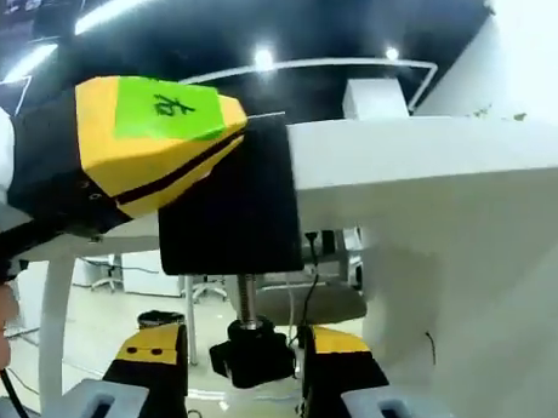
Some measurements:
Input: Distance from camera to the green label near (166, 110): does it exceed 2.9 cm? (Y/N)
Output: Y
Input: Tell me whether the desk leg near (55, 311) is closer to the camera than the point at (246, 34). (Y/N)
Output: Y
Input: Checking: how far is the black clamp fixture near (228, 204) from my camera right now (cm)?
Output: 8.0 cm
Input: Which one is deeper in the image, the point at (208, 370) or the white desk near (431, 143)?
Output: The point at (208, 370)
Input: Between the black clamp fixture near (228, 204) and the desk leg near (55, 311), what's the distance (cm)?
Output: 52.4 cm
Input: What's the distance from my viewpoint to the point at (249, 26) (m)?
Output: 2.262 m
